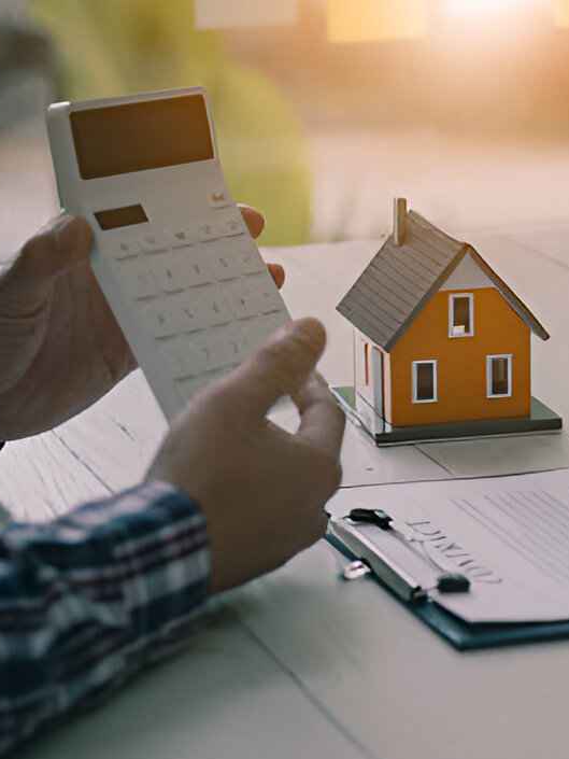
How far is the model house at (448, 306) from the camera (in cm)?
154.7
